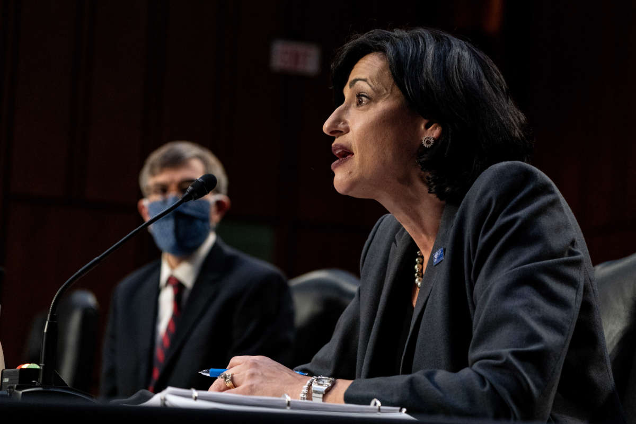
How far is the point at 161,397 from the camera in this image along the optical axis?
2047 millimetres

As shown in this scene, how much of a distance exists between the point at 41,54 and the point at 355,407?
30.7ft

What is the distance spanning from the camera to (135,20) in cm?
1169

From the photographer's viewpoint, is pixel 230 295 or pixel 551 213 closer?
pixel 551 213

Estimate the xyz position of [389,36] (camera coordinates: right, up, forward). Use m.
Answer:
(0.17, 0.42, 3.78)

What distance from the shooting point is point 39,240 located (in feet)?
36.3

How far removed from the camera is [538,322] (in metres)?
2.59

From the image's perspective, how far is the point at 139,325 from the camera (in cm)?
691

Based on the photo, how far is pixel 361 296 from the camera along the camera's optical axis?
3.85 m

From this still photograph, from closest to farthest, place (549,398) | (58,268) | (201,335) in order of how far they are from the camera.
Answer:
(549,398), (201,335), (58,268)

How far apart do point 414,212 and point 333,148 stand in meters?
0.34

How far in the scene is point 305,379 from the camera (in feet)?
9.34

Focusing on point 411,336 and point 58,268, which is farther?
point 58,268

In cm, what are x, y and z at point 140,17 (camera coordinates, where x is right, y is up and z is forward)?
(-132, 145, 1172)

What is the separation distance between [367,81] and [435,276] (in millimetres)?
710

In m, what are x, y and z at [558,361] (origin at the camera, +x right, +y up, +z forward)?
(0.39, -0.24, 2.58)

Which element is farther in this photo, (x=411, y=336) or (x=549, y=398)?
(x=411, y=336)

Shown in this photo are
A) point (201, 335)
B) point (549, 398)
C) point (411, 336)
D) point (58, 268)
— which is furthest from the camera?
point (58, 268)

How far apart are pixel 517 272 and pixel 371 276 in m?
1.15

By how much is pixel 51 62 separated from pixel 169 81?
3.39 ft

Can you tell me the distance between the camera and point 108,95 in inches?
453

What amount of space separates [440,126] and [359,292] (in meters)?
0.59

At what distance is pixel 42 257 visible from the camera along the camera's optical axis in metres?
11.1
